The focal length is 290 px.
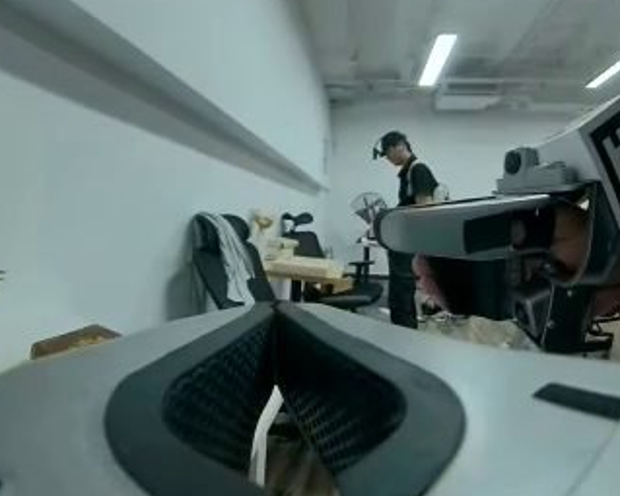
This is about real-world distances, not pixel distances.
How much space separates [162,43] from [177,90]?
0.758 feet

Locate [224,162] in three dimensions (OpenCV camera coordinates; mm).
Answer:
(-455, -446, 1475)

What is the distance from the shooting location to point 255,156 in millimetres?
1903

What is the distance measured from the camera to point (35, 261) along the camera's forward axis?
54.9 centimetres

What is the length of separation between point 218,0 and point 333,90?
383.4 centimetres

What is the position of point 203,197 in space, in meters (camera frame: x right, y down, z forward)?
(-0.499, -0.223, 1.306)

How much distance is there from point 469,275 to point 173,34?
0.978 meters

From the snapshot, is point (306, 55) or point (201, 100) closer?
point (201, 100)

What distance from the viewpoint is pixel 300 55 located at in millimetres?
2433

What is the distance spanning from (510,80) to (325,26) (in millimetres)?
3037

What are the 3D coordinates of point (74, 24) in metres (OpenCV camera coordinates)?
(-0.548, -0.490, 0.411)

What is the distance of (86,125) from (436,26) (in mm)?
3875

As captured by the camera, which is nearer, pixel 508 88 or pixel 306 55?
pixel 306 55

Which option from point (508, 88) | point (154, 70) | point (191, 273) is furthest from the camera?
point (508, 88)

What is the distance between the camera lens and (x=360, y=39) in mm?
3083

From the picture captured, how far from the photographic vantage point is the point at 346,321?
0.104 metres

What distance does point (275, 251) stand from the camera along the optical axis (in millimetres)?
2065

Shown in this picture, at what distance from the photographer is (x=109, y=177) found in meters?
0.741

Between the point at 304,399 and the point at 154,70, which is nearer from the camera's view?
the point at 304,399

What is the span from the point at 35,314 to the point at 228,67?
1.152m

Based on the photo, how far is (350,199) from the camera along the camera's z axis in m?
4.856

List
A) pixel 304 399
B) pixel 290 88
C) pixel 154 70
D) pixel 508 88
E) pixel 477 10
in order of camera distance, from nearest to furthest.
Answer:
pixel 304 399 < pixel 154 70 < pixel 290 88 < pixel 477 10 < pixel 508 88

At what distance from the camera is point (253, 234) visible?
1.900 meters
